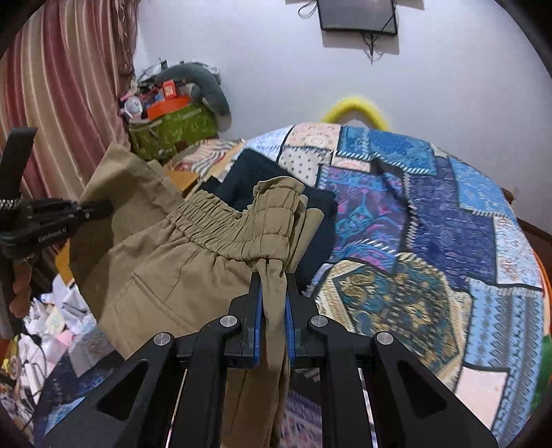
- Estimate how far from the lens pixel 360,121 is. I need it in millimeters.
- ~1045 mm
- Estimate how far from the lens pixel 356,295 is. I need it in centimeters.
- ~20 cm
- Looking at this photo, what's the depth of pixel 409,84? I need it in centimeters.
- ~75 cm
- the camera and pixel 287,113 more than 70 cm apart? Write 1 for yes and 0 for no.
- 1
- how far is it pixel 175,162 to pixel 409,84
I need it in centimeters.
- ~124 cm
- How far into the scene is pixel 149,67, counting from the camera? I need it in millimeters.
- ~1117 mm
